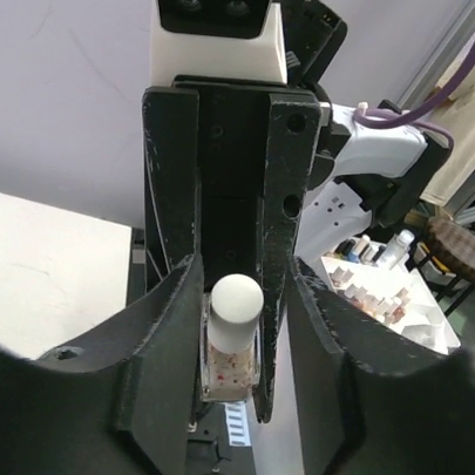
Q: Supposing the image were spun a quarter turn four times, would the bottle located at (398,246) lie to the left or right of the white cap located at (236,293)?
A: right
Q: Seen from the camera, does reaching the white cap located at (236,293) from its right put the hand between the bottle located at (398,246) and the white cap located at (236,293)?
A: yes
